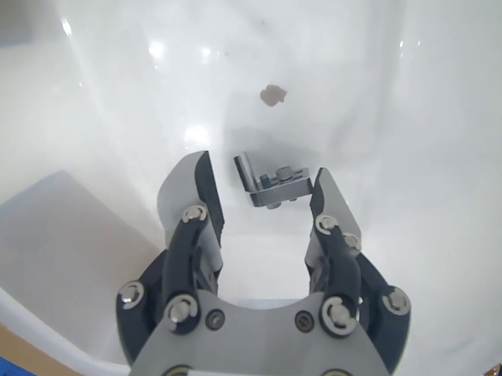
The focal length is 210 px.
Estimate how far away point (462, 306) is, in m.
0.21
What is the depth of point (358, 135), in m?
0.12
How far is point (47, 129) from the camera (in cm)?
13.3
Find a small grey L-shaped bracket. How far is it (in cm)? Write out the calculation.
Location: (274, 187)
Endpoints: (239, 177), (309, 194)
Apparent size = √((309 - 239)² + (194 - 177)²) = 72 px
Physical size ≈ 4.1 cm
Distance from the camera = focal length · physical size / apparent size = 210 · 4.1 / 72 = 12.0 cm
